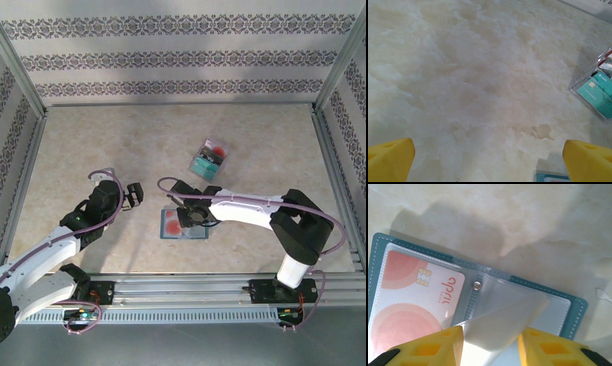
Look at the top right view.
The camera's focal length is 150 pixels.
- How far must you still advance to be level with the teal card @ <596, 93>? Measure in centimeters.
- 20.2 centimeters ahead.
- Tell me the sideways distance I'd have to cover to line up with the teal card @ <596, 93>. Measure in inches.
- From here, 8.6 inches right.
